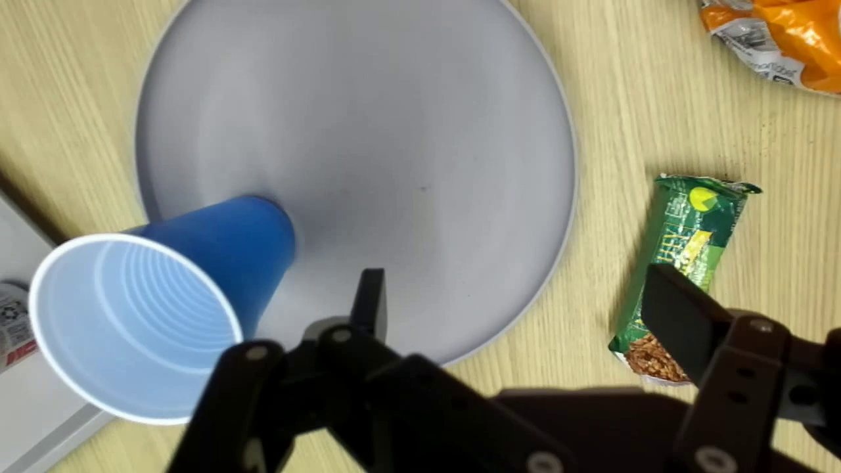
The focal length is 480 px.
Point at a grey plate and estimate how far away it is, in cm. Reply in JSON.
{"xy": [407, 119], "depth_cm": 28.3}
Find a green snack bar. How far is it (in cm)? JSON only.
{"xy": [700, 223], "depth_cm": 26.6}
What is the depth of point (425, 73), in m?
0.27
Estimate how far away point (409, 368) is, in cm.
9.3
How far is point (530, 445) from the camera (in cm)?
7.2
